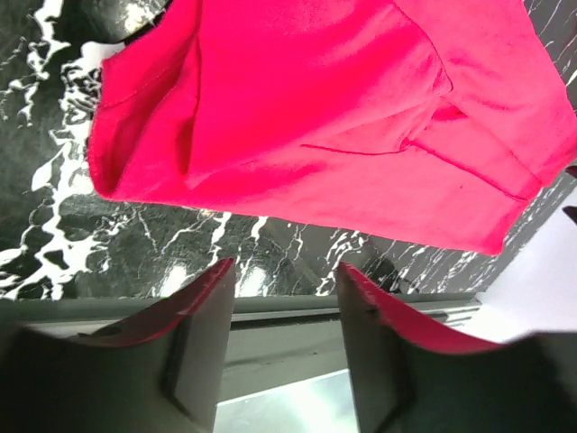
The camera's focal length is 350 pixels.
> How long is a straight line from the fingertips to the magenta cloth at pixel (413, 121) (centimeters)? Tell me briefly.
Something like 20.1 centimetres.
